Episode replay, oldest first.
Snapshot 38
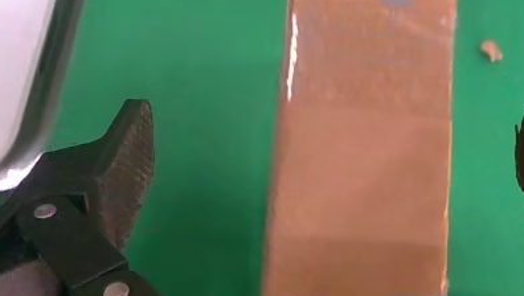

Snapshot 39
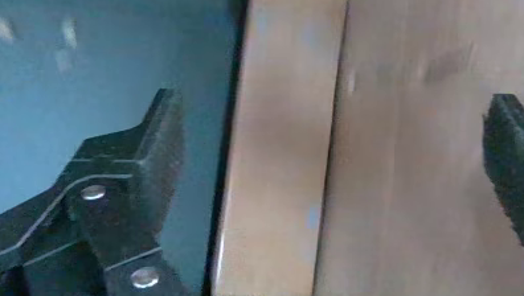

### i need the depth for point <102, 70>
Roughly 33.7 centimeters.

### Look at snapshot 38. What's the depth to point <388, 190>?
Roughly 16.8 centimeters.

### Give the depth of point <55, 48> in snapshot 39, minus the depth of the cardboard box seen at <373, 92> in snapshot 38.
16.1 centimeters.

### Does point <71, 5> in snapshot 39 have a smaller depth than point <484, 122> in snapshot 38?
Yes.

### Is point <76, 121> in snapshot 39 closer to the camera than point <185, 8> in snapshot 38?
Yes.

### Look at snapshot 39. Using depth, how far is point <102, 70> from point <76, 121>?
Roughly 3.2 centimeters.

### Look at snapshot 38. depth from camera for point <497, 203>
Roughly 39.5 centimeters.

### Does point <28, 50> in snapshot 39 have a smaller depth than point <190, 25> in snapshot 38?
Yes.

